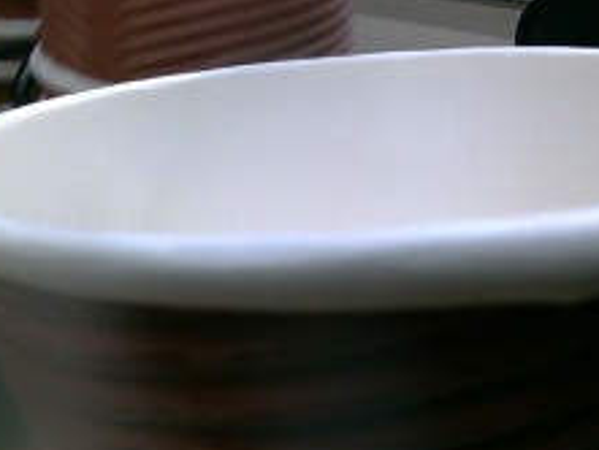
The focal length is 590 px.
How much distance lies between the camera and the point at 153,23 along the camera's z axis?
12.2 centimetres

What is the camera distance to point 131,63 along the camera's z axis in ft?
0.393

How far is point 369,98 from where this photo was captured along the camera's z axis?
140 millimetres

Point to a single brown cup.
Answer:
[380,291]

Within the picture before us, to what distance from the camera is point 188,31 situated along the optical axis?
12.2 cm

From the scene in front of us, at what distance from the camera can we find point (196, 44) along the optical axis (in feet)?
0.398

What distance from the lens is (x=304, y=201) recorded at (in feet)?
0.456

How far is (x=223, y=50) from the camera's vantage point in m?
0.122
